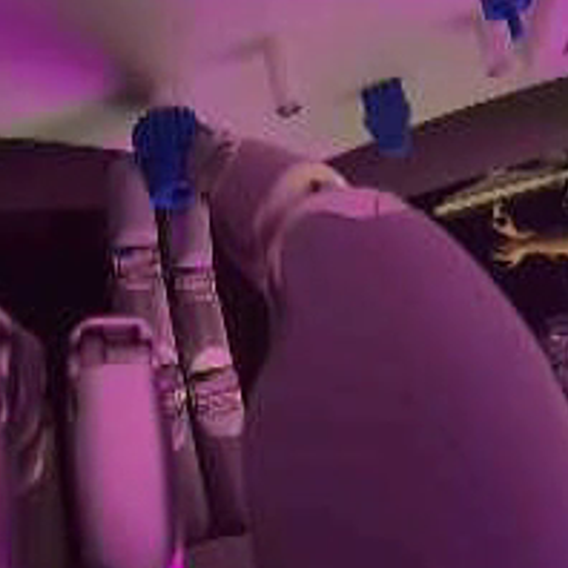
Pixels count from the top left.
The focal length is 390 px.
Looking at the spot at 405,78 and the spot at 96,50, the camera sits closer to the spot at 96,50.
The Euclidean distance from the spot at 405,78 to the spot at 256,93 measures 68 mm.
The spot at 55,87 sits 94 mm from the camera.
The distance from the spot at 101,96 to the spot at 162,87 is 19 mm.
